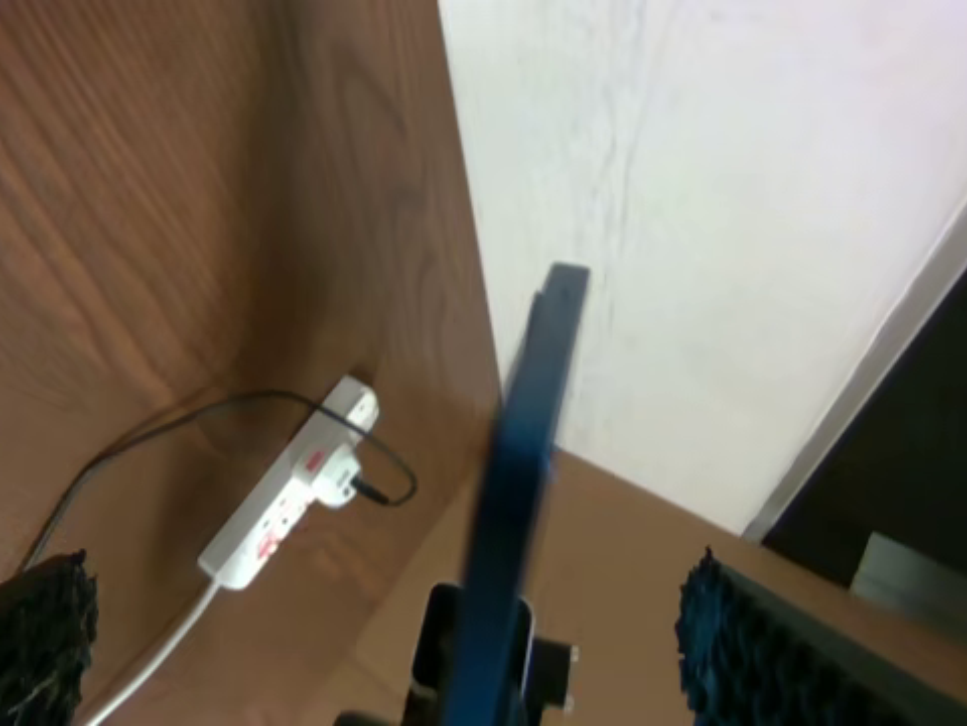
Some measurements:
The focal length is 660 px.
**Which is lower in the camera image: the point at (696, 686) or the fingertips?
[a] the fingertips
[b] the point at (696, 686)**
[b]

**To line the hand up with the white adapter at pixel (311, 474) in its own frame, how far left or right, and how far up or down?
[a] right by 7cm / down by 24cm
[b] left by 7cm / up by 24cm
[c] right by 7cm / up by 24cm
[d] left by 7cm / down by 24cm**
[d]

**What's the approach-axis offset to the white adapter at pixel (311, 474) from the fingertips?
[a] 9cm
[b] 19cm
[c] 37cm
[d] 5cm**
[c]

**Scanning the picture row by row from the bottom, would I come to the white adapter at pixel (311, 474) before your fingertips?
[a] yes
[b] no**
[b]

